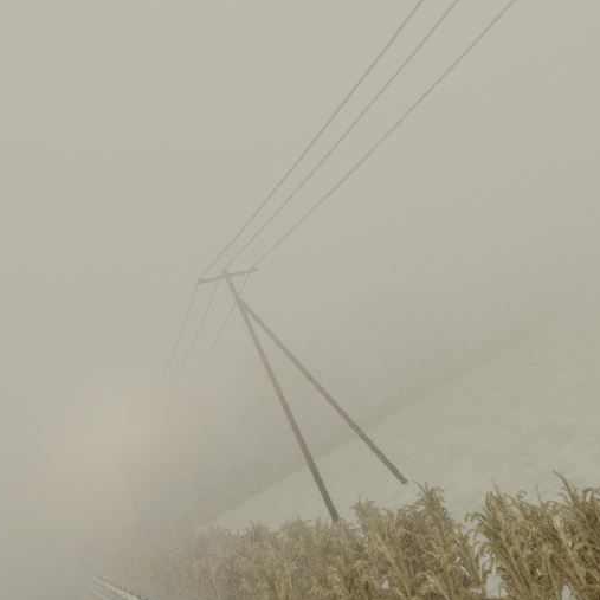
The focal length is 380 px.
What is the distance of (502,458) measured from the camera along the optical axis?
14626mm

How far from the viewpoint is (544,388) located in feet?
69.5

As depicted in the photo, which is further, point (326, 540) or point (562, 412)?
point (562, 412)

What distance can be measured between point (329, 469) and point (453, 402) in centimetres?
1254

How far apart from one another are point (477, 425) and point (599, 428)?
9.08 meters

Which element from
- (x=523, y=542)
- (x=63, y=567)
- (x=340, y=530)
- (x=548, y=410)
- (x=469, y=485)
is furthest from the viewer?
(x=63, y=567)

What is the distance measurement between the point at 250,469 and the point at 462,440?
31908 mm

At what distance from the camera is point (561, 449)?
12.6 metres

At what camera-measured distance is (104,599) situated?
24904mm

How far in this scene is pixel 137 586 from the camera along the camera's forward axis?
24.3 metres

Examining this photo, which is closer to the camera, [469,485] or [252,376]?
[469,485]

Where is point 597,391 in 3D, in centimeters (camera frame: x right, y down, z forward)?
(1380, 430, 1635)

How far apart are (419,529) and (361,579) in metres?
2.88

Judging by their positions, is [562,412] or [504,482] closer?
[504,482]

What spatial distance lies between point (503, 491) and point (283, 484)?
28.7 meters

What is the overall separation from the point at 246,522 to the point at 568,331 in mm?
34468

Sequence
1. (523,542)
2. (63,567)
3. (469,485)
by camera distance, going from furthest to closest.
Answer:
1. (63,567)
2. (469,485)
3. (523,542)
